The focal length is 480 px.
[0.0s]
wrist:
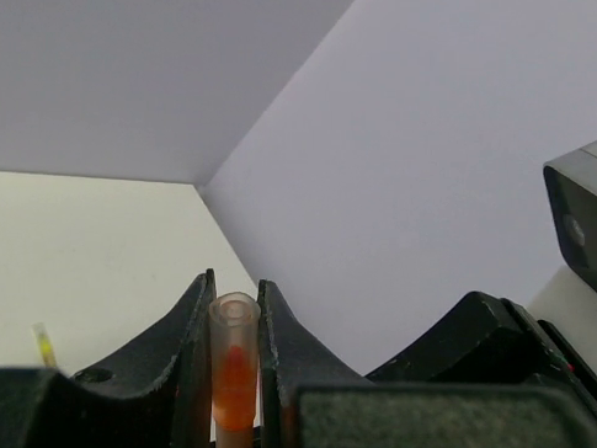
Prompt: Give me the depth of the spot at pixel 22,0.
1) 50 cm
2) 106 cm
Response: 1

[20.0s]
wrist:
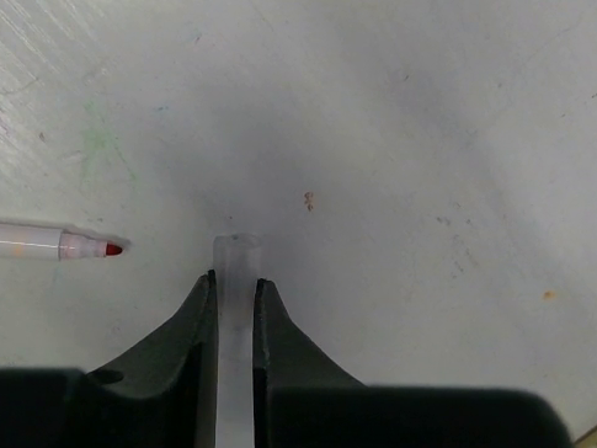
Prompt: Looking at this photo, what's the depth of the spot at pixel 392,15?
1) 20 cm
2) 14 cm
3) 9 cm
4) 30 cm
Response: 2

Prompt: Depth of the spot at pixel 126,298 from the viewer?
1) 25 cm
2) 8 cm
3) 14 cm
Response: 3

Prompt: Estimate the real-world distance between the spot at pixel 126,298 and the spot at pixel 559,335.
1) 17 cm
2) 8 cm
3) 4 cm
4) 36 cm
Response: 1

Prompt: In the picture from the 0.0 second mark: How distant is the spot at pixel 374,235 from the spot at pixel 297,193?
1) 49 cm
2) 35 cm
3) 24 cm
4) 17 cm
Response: 4

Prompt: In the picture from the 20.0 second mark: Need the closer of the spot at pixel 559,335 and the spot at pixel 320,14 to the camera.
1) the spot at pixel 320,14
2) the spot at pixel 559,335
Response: 1

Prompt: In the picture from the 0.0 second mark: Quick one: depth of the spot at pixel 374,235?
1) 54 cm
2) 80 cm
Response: 2

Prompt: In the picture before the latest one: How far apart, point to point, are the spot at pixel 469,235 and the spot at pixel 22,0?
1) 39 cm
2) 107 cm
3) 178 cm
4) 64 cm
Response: 4

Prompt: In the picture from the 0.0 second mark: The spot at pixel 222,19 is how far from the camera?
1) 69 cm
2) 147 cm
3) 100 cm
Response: 1

